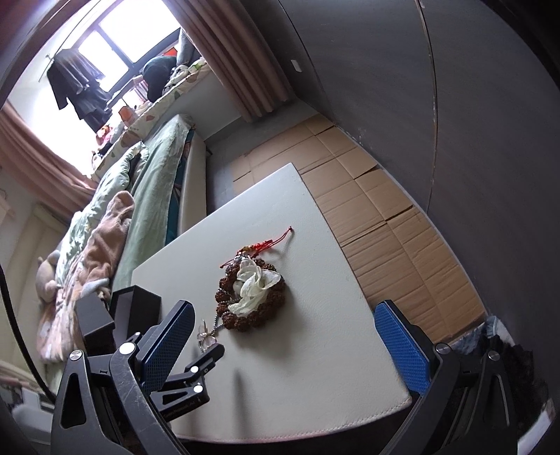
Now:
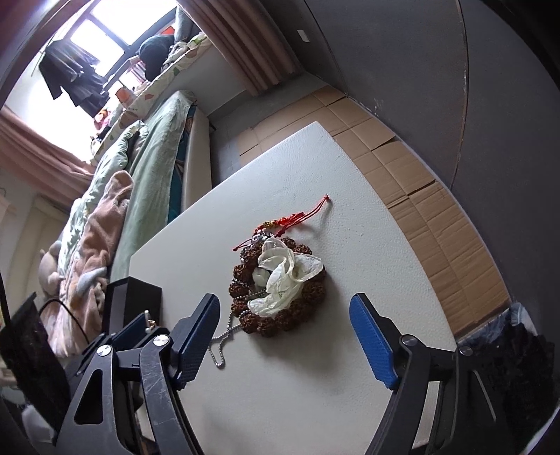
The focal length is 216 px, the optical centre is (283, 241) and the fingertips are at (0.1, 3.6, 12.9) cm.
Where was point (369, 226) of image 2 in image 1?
[319, 250]
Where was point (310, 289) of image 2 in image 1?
[271, 295]
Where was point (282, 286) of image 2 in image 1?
[251, 292]
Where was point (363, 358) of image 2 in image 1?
[311, 346]
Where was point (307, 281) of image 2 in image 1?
[269, 290]
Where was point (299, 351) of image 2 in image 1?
[264, 342]
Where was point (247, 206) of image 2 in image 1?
[232, 231]
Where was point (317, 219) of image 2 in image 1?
[282, 245]
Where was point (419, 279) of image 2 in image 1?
[353, 288]
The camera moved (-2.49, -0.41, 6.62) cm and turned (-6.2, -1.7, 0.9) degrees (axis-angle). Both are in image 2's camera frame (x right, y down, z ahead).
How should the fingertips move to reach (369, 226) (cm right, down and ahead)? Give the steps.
Match in image 1: (319, 250)
Lens distortion: too large to triangulate
Depth ≈ 17.1 cm
Right of the camera ≈ 7.2 cm
Down from the camera ≈ -1.2 cm
Offset = (right, down, depth) - fingertips = (7.2, -1.2, 17.1) - (0.1, 3.6, 12.9) = (7.1, -4.8, 4.2) cm
Between the fingers? no
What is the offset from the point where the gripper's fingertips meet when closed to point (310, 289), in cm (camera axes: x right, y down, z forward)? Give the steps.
Match in image 1: (271, 295)
Lens distortion: small
With the camera's turn undone = (271, 295) rotated by (6.2, 1.7, -0.9) degrees = (278, 271)
Shift in x = 278 - 310 = -32 px
Pixels from centre = 278 - 283 = -5 px
Depth = (focal length · move right - pixels from centre · move ahead) / shift = (216 · (-2.49) - (-5) · 6.62) / (-32) = (-537.84 - (-33.1)) / (-32) = -504.74 / (-32) = 15.8 cm
Right of the camera = (x - centre x) · depth / focal length = (310 - 283) · 15.8 / 216 = 2.0 cm
Down from the camera = (y - centre y) · depth / focal length = (289 - 241) · 15.8 / 216 = 3.5 cm
Offset = (right, down, depth) - fingertips = (2.0, 3.5, 15.8) - (0.1, 3.6, 12.9) = (1.9, -0.1, 2.9) cm
Between the fingers? no
